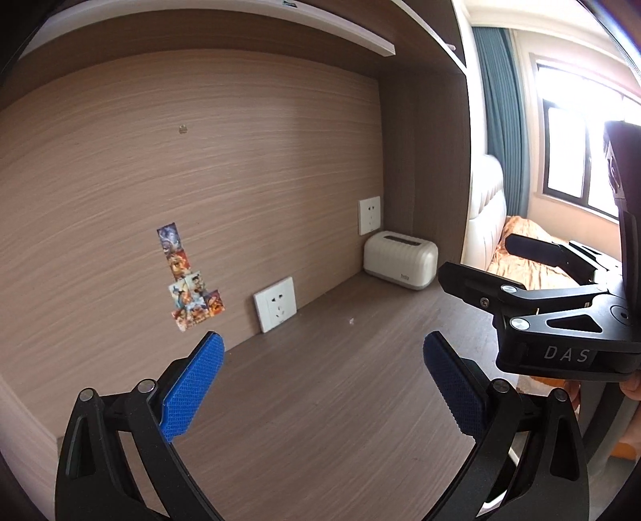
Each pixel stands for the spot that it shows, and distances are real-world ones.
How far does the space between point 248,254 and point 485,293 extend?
0.350 metres

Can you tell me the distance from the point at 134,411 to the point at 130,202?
282mm

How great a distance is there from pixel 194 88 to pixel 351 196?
383 millimetres

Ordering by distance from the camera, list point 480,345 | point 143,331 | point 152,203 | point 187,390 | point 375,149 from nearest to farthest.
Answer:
1. point 187,390
2. point 152,203
3. point 143,331
4. point 480,345
5. point 375,149

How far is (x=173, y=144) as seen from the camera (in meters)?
0.246

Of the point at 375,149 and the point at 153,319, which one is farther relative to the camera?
the point at 375,149

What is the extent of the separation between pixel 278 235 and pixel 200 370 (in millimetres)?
347

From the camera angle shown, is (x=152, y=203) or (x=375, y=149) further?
(x=375, y=149)

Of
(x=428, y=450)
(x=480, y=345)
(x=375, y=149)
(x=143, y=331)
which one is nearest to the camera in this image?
(x=428, y=450)

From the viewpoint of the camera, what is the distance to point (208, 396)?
31.1cm

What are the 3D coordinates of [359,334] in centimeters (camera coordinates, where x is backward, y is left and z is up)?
(-42.6, -6.9, -11.8)

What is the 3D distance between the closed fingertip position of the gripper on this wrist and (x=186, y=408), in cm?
8.0

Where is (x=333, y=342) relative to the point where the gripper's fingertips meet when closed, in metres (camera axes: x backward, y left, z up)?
(-0.282, -0.020, -0.092)

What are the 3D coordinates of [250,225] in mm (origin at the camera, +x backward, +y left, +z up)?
(-372, 111, 67)

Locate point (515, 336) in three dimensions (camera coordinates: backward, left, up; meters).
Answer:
(-0.060, -0.064, -0.022)

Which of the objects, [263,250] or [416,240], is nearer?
[263,250]

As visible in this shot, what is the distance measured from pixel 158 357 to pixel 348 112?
0.578 metres

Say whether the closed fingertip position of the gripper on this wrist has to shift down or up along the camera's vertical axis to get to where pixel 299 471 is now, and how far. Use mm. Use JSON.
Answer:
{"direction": "down", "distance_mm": 199}

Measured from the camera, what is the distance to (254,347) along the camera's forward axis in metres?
0.409

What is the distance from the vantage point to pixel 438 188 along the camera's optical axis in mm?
500

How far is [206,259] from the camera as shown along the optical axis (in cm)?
33.3

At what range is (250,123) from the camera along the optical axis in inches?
12.33

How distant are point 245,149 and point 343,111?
0.243 m

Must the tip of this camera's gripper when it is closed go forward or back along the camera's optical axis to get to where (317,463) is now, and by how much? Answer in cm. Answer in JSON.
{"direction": "forward", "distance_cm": 9.1}

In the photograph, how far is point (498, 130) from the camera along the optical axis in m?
1.542

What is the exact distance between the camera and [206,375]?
0.290 ft

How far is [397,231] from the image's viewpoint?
624mm
